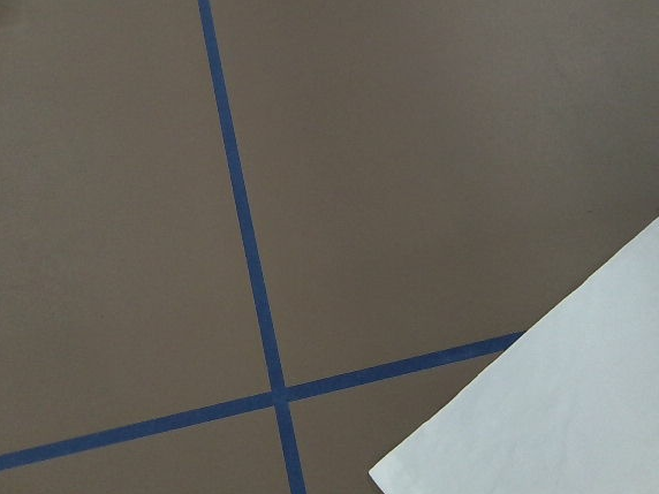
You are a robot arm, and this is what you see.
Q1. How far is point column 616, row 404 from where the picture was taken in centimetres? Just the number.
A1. 37.0

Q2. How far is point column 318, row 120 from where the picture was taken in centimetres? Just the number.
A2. 44.1

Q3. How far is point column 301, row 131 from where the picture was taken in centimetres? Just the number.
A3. 43.9

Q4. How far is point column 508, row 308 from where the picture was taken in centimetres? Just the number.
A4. 39.2

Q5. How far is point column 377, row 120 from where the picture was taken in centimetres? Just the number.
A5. 43.9

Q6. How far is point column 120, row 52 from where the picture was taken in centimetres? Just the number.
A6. 46.6

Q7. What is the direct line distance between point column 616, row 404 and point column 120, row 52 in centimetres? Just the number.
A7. 48.2

